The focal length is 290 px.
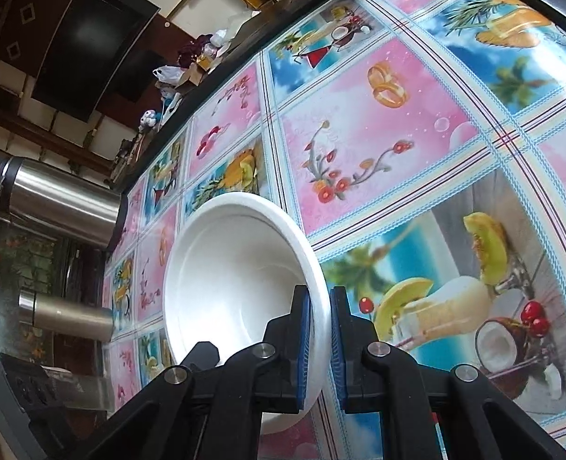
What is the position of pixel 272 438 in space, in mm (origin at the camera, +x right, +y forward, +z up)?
(-11, 156, -139)

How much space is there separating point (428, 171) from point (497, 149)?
41 millimetres

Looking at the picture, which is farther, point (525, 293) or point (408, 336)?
point (408, 336)

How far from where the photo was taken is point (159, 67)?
6.186 ft

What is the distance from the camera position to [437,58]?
148 mm

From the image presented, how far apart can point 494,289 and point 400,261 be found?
51 millimetres

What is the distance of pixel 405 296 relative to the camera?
0.432ft

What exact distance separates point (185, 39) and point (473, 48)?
89.13 inches

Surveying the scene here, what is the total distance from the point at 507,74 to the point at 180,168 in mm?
368

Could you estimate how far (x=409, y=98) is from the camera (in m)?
0.16

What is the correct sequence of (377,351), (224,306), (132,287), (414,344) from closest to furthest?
(377,351), (414,344), (224,306), (132,287)

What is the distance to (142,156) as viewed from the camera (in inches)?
21.23

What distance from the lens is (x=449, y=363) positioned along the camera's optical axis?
0.11m

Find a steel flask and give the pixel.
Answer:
(61, 202)

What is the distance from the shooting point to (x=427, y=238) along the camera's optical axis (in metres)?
0.13

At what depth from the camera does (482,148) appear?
117 millimetres

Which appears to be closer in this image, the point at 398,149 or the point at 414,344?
the point at 414,344

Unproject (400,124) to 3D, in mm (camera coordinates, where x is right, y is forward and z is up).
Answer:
(72, 158, 65)
